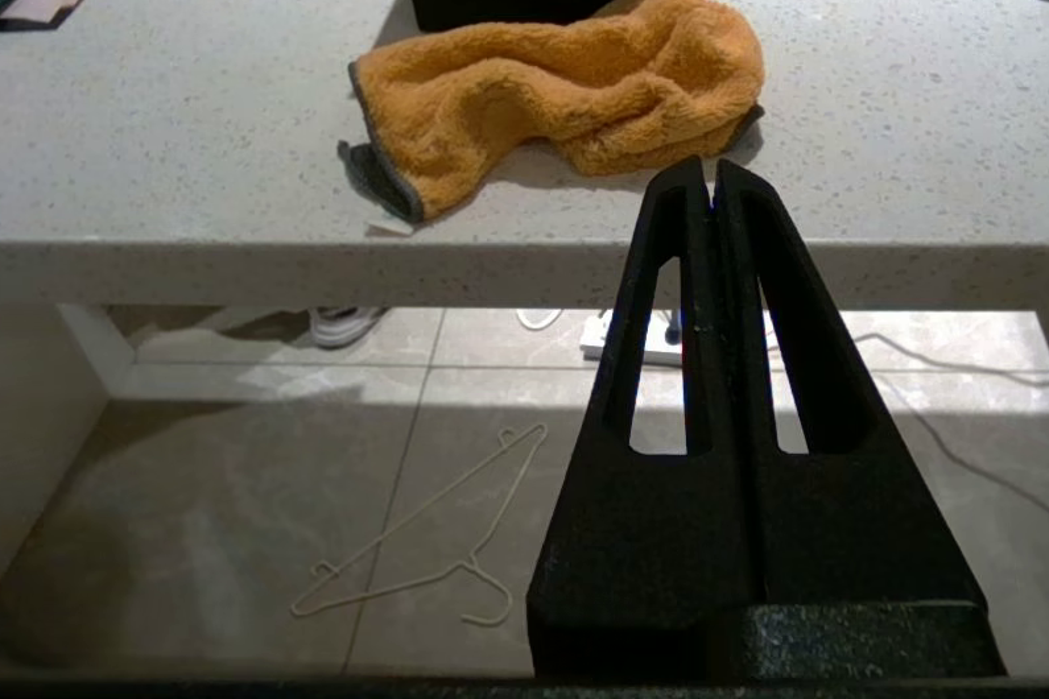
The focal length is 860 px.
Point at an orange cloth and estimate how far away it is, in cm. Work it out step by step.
Pixel: (631, 83)
Edge pixels: (342, 150), (759, 48)
Size in the image = sqrt((759 - 342)^2 + (150 - 48)^2) = 429 px
Actual size: about 18.4 cm
Depth = focal length * actual size / size in the image = 860 * 18.4 / 429 = 36.9 cm
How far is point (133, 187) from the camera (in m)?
0.365
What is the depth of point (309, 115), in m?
0.399
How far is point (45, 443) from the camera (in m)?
1.136
